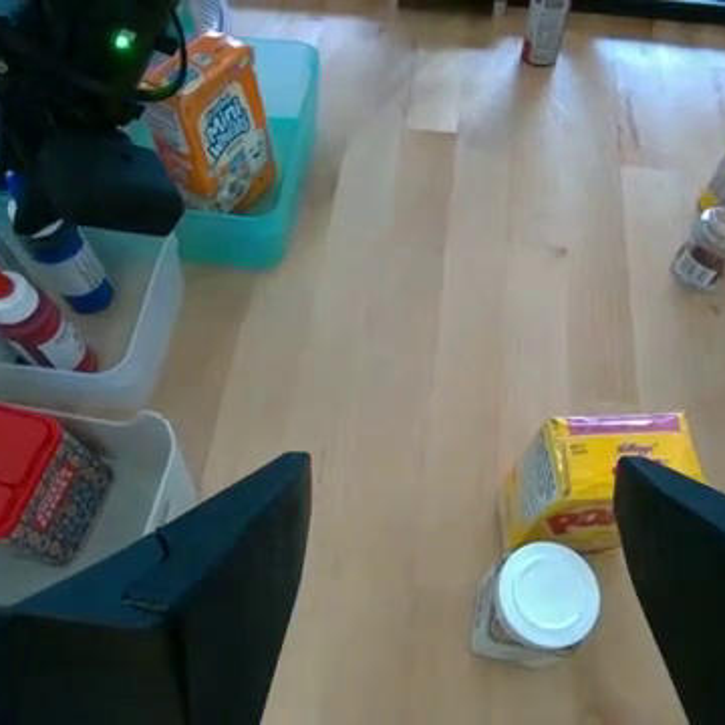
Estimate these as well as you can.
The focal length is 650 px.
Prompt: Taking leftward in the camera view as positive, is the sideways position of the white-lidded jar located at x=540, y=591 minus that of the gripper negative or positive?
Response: Negative

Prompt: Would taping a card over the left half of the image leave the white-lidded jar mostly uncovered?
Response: Yes

